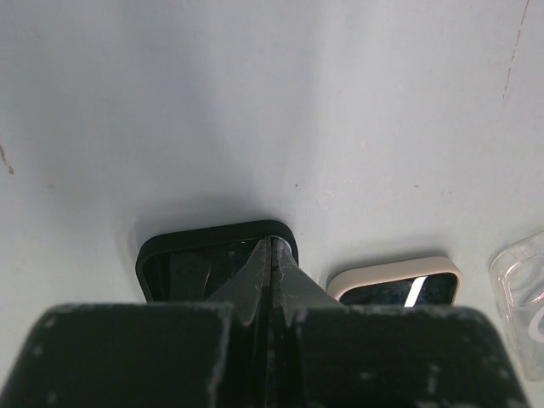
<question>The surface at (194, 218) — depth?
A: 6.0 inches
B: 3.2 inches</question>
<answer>A: 6.0 inches</answer>
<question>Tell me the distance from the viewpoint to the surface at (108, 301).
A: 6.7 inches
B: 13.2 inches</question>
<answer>A: 6.7 inches</answer>
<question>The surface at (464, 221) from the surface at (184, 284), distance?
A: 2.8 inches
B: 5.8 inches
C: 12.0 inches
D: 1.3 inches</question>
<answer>B: 5.8 inches</answer>
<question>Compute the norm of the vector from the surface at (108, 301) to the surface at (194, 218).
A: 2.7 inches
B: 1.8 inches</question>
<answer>A: 2.7 inches</answer>
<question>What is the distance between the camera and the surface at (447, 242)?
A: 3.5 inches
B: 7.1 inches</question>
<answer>B: 7.1 inches</answer>
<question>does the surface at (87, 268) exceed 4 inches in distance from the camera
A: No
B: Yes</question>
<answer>B: Yes</answer>
